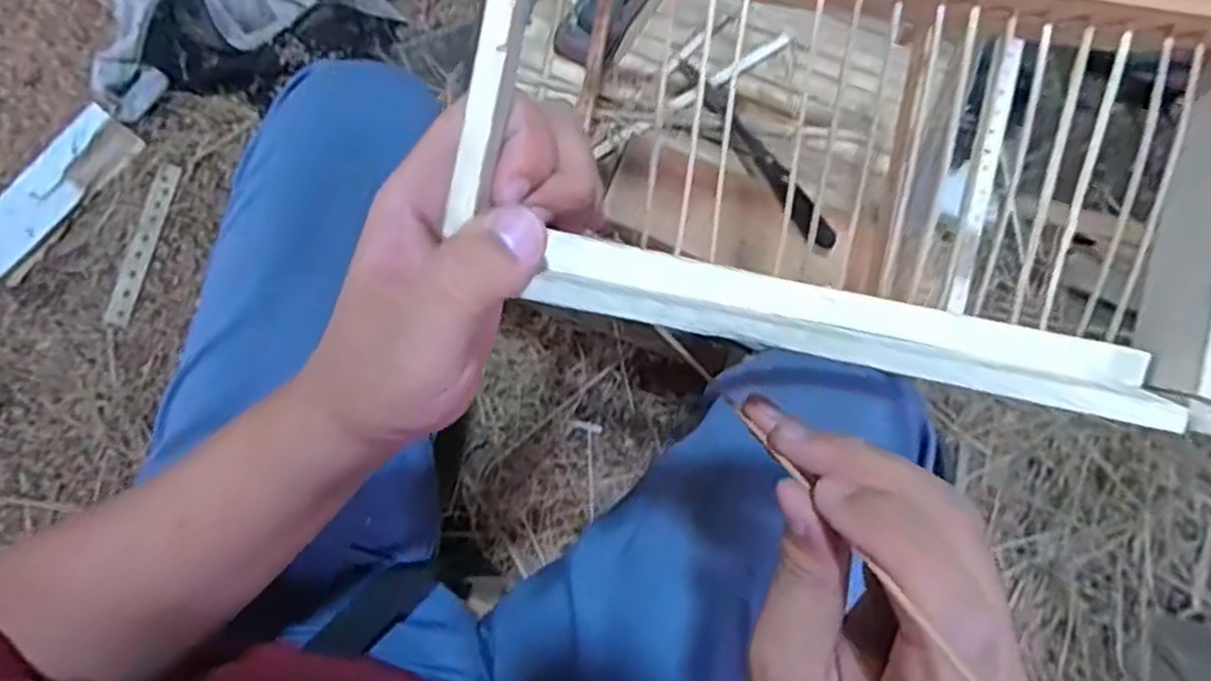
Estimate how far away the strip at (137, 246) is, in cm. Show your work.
Opposite edges: (170, 164), (111, 329)
Real size ≈ 20.8 cm
Size in pixels = √((170 − 111)² + (329 − 164)²) = 175 px
Focal length ≈ 760 px
Distance = focal length × real size ÷ size in pixels = 760 × 20.8 ÷ 175 = 90.3 cm
